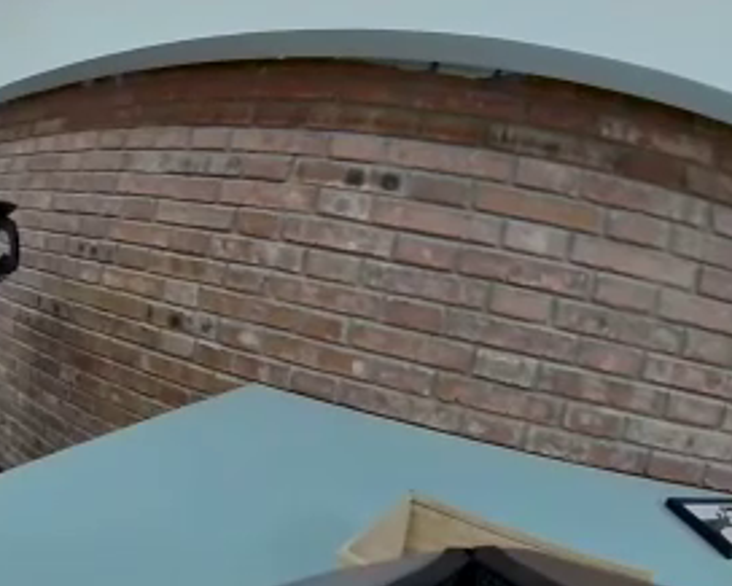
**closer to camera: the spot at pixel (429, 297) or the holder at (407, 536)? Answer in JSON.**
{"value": "holder at (407, 536)"}

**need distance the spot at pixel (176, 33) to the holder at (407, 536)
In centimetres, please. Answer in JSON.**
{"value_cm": 101.5}

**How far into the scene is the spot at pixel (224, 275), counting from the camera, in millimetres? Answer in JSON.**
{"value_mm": 905}

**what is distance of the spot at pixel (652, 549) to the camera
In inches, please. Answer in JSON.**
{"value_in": 14.4}

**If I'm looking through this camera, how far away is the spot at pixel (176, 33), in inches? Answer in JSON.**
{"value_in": 32.1}

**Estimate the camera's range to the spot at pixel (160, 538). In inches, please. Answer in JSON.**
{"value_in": 13.8}

